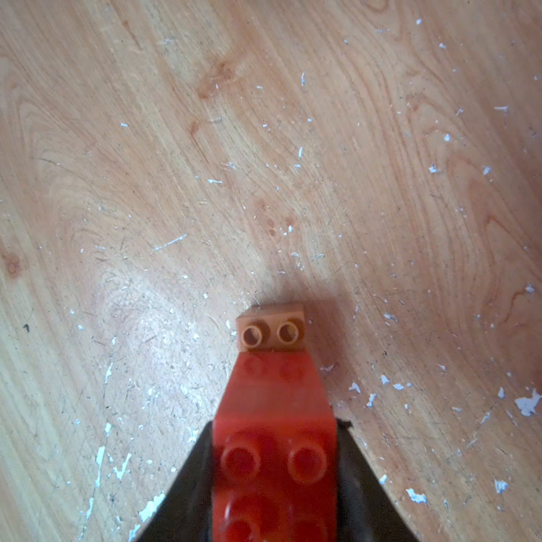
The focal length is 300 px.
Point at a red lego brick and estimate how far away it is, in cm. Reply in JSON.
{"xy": [273, 435], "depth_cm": 7.4}
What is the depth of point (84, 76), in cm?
19.8
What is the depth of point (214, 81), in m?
0.19
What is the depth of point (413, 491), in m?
0.17
